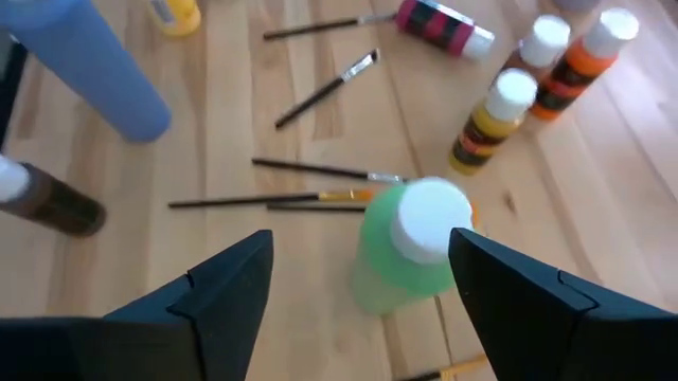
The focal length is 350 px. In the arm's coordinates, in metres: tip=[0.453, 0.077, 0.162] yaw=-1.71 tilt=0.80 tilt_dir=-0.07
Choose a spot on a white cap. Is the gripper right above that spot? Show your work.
White cap: at (408, 246)
Going straight down, the gripper lands at: (368, 272)
Error right in the image ≈ 0.015 m
Error up in the image ≈ 0.004 m
Image right, in the arm's axes = (cos(yaw), sin(yaw)) = (cos(-1.71), sin(-1.71)) = (-0.139, -0.990)
Image up, in the arm's axes = (-sin(yaw), cos(yaw)) = (0.990, -0.139)
Move = error right × image right + error up × image up = 0.015 × (-0.139, -0.990) + 0.004 × (0.990, -0.139) = (0.002, -0.015) m
Target = tip + move = (0.453, 0.077) + (0.002, -0.015) = (0.455, 0.062) m
Length of the move = √(0.002² + (-0.015)²) = 0.015 m
Lined up (within 0.02 m)? 0.015 < 0.02, so yes
